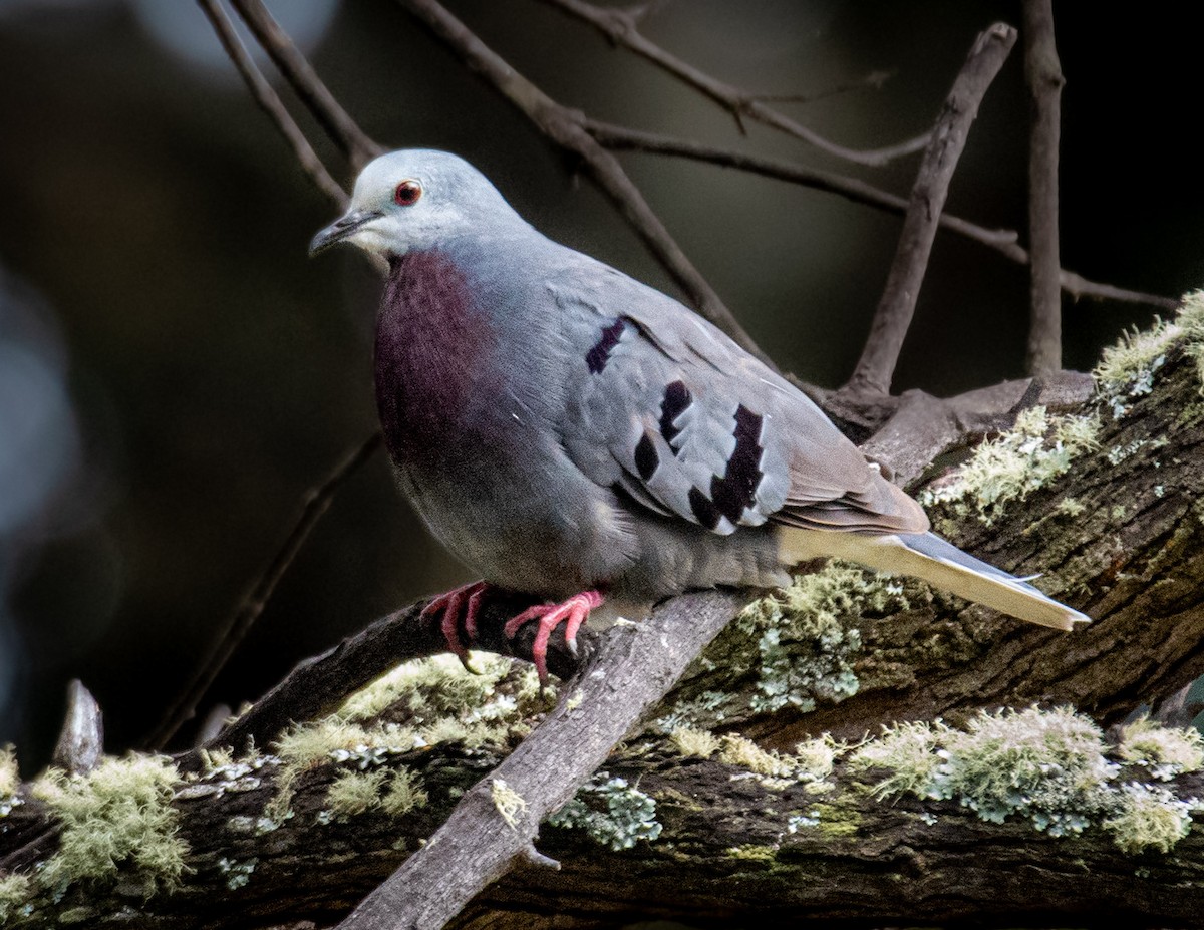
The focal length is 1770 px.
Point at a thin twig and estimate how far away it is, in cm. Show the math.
Pixel: (859, 197)
Edges: (589, 119), (1176, 302)
Span in pixels = √((1176 - 589)² + (302 - 119)²) = 615 px
Physical span ≈ 19.4 cm
Depth = focal length · physical span / span in pixels = 1770 · 19.4 / 615 = 55.8 cm
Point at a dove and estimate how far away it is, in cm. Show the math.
Pixel: (604, 426)
Edges: (309, 246), (1068, 625)
Span in pixels = √((1068 - 309)² + (625 - 246)²) = 848 px
Physical span ≈ 20.6 cm
Depth = focal length · physical span / span in pixels = 1770 · 20.6 / 848 = 43.0 cm
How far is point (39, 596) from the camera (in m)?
0.601
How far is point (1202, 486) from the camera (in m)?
0.456
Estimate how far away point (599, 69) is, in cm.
62.4
